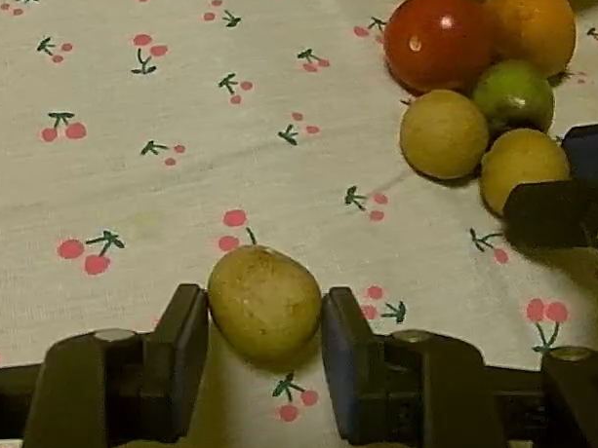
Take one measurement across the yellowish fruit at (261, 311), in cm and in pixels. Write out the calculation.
Physical span ≈ 2.5 cm
Endpoints: (250, 363), (276, 250)
Span in the image = sqrt((276 - 250)^2 + (363 - 250)^2) = 116 px
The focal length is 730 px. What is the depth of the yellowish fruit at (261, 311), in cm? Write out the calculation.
Depth = focal length * physical span / span in the image = 730 * 2.5 / 116 = 15.7 cm
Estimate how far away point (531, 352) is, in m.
0.182
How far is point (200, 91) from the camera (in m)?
0.231
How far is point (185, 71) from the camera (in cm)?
23.6
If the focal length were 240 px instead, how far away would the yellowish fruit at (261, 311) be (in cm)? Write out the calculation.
Depth = focal length * physical span / span in the image = 240 * 2.5 / 116 = 5.2 cm
